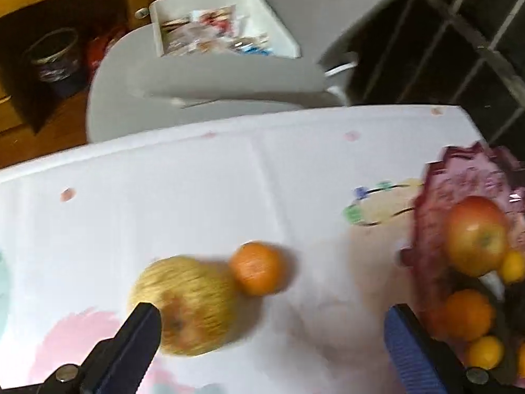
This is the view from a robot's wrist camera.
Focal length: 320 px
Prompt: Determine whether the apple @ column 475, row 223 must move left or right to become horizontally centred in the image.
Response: Left.

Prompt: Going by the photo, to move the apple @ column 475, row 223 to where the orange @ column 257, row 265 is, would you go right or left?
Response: Left.

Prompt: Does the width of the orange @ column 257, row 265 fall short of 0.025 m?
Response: No.

